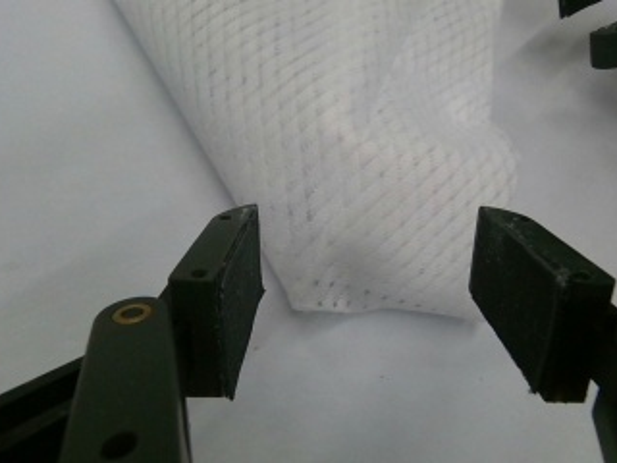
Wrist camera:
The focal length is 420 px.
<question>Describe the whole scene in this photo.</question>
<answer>A soft, white piece of material with a textured pattern of small dimples lies on a plain, pale surface. Two dark gripper jaws reach in from the left and right near its lower end. Part of another dark object shows at the top right corner.</answer>
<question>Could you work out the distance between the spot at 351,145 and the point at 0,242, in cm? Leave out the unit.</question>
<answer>12.0</answer>
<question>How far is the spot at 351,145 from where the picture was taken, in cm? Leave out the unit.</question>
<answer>14.1</answer>
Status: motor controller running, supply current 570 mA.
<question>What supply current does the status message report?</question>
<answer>The reported supply current is 570 mA.</answer>
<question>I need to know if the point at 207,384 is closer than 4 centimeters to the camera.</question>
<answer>no</answer>
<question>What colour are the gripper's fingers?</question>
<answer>The gripper's fingers are black.</answer>
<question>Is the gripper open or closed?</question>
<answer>It is open.</answer>
